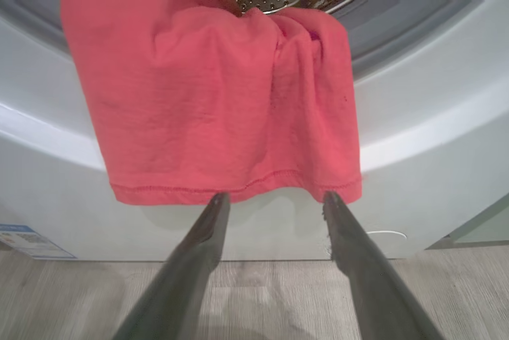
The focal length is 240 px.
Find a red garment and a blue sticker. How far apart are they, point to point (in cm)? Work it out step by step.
Red garment: at (216, 98), depth ≈ 14.7 cm
Blue sticker: at (24, 238), depth ≈ 28.2 cm
Offset in the image plane ≈ 30.7 cm
Depth offset = 28.2 - 14.7 = 13.5 cm
Distance = √(offset in the image plane² + depth offset²) = √(30.7² + 13.5²) = 33.5 cm
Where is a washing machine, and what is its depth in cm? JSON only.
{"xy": [462, 122], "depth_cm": 17.4}
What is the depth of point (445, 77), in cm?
15.9
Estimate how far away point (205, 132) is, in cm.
15.8
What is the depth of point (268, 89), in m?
0.14
